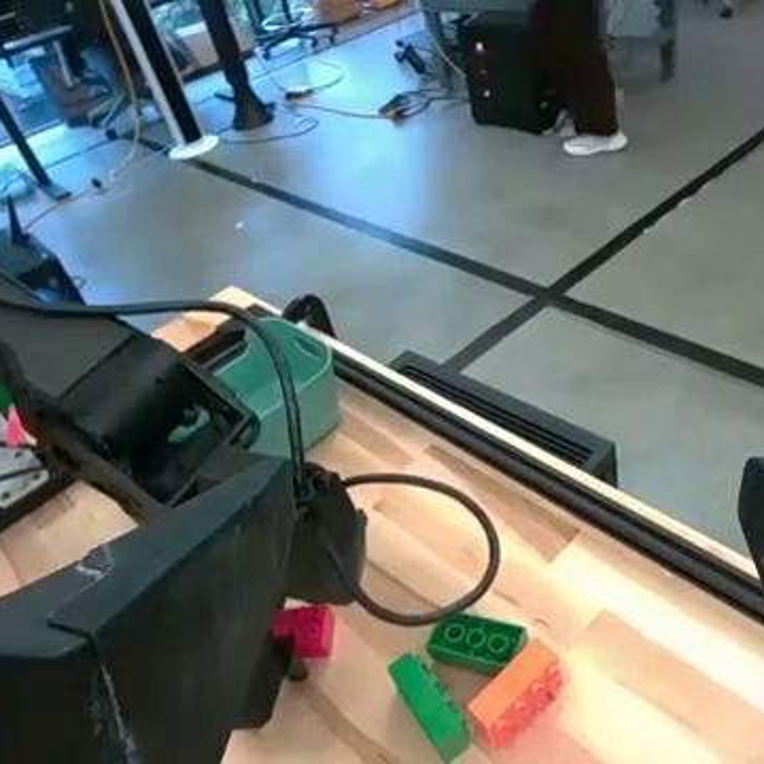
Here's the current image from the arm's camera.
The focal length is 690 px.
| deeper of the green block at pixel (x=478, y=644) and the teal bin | teal bin |
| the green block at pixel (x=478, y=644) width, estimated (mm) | 36 |
